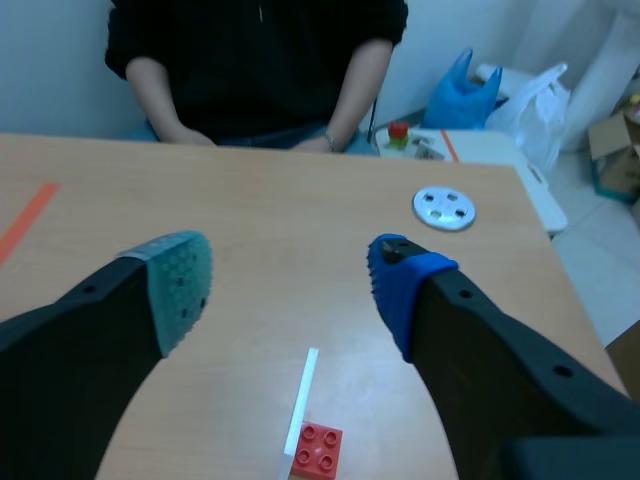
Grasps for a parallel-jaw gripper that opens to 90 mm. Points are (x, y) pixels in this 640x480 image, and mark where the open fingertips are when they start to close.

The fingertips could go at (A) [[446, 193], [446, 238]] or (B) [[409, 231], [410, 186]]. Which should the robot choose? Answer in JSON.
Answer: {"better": "A", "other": "slips"}

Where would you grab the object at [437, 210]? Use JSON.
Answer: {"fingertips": [[406, 201], [478, 227]]}

